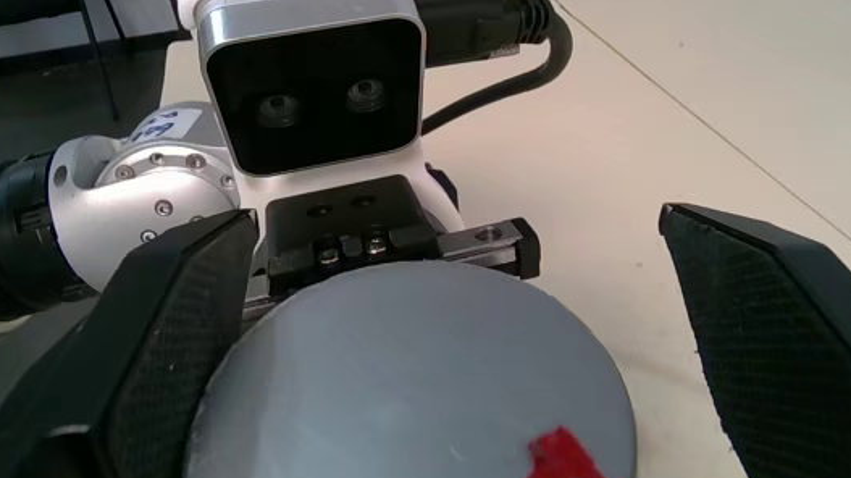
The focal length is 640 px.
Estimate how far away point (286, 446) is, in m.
0.068
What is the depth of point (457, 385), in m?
0.072
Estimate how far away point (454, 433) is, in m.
0.067
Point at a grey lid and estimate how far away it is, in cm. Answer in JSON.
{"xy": [367, 422], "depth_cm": 6.9}
